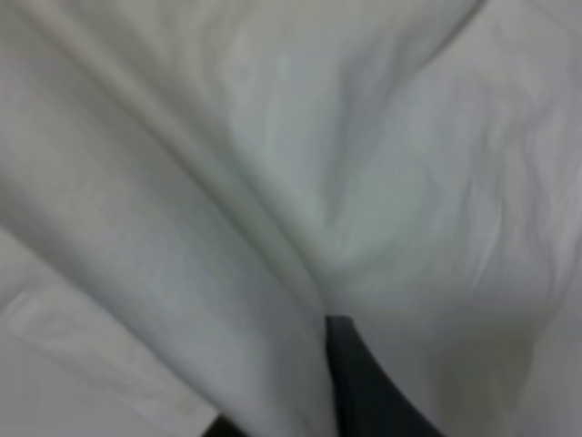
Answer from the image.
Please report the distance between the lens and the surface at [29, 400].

23.7 centimetres.

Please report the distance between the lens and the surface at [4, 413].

23.6 centimetres.

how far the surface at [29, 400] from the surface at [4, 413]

1.2 centimetres.

